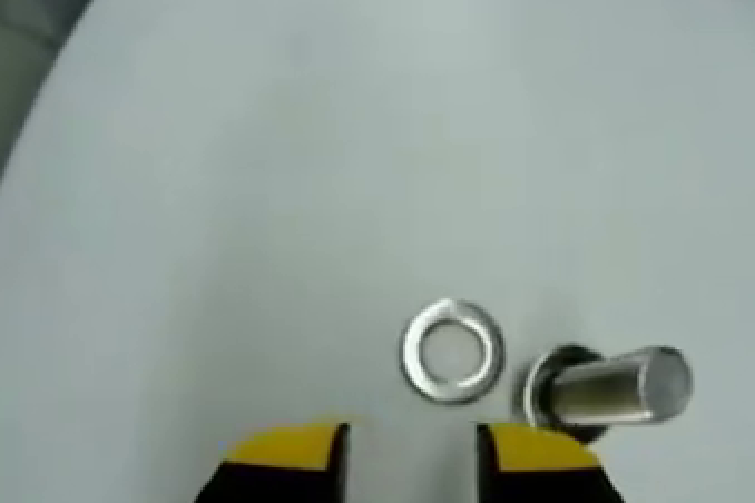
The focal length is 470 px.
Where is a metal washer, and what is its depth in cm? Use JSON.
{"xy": [450, 310], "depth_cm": 16.1}
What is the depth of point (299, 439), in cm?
9.1
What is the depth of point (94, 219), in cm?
16.3
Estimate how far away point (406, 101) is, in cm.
19.6
